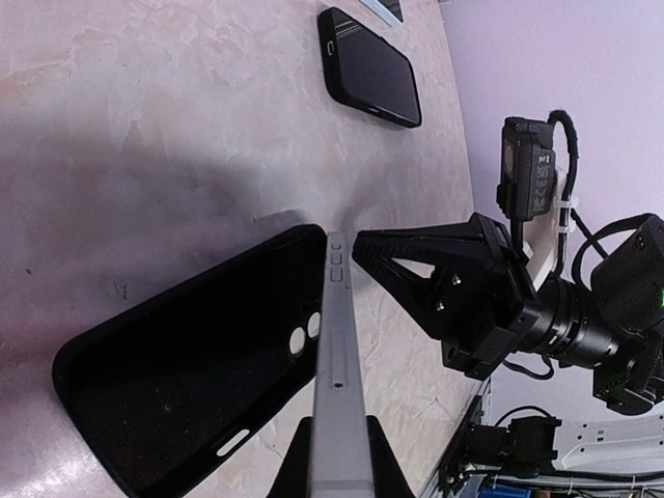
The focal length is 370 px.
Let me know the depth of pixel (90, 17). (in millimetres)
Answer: 99 millimetres
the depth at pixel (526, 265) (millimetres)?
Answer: 198 millimetres
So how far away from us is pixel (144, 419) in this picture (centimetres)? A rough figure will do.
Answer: 11 centimetres
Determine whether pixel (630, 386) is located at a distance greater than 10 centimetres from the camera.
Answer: yep
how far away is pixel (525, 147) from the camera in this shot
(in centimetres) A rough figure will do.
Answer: 16 centimetres
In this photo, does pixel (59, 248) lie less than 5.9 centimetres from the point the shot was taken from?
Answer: nope
